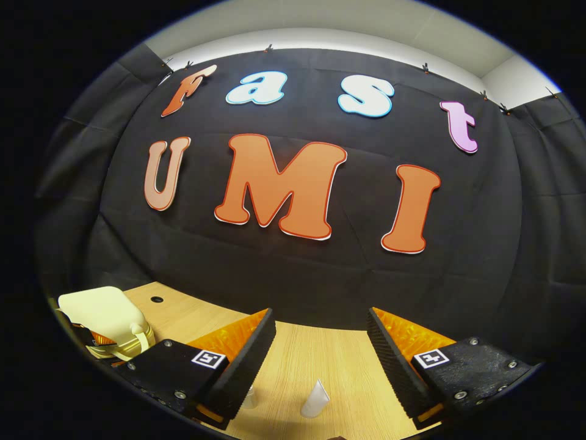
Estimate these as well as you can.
**Can you estimate how far the worktop at column 317, row 366 is from the spot at column 384, row 214? No need to be exact.**
52 centimeters

**Depth order question: does the worktop at column 317, row 366 come after the spot at column 334, row 80 going away from the camera? Answer yes or no.**
no

**Which would the camera see as farther away: the spot at column 384, row 214 or the spot at column 168, row 254?**
the spot at column 168, row 254

**How far away does the spot at column 292, row 109 sit from the point where this was shot? No need to be exact.**
51 centimeters

**Kindly provide the distance between the spot at column 168, row 254 and the spot at column 457, row 175. No need to be exact.**
106 centimeters

**How far back from the lens is the spot at column 428, row 183? No need to be exact.**
47 centimeters

**How far is the spot at column 457, row 175 from where the picture was taken? No need to be exact.**
45 centimeters

